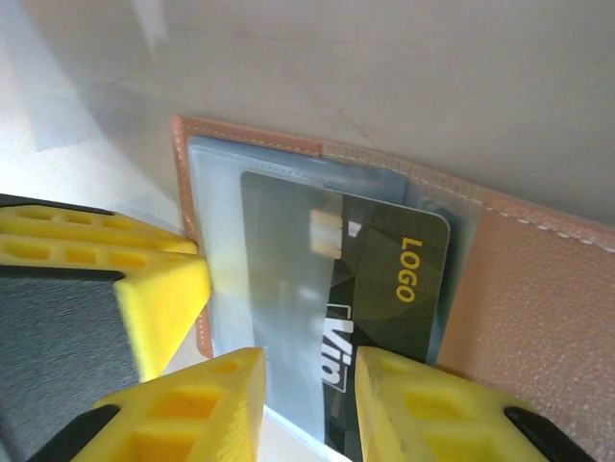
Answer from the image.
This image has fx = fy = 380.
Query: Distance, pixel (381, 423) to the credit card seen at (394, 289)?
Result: 0.027 m
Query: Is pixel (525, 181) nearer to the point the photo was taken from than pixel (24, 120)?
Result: Yes
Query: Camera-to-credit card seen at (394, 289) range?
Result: 0.081 m
